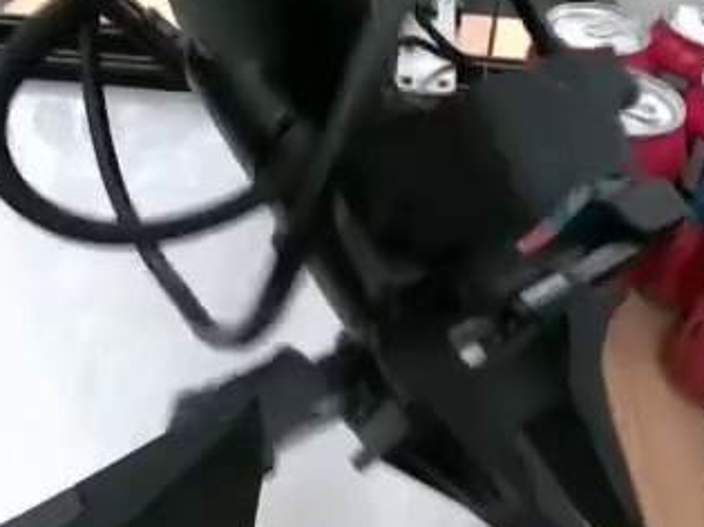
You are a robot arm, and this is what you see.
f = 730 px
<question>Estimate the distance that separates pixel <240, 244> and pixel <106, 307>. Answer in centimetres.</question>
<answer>Approx. 9.5 centimetres.</answer>
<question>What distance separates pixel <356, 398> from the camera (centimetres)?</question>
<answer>Approx. 18.1 centimetres.</answer>
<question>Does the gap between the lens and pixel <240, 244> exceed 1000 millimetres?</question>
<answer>No.</answer>
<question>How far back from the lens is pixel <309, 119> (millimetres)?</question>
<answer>Approx. 212 millimetres.</answer>
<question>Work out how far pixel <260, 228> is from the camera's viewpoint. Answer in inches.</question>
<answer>Approx. 20.0 inches.</answer>
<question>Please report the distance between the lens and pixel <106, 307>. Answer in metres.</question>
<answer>Approx. 0.455 metres.</answer>
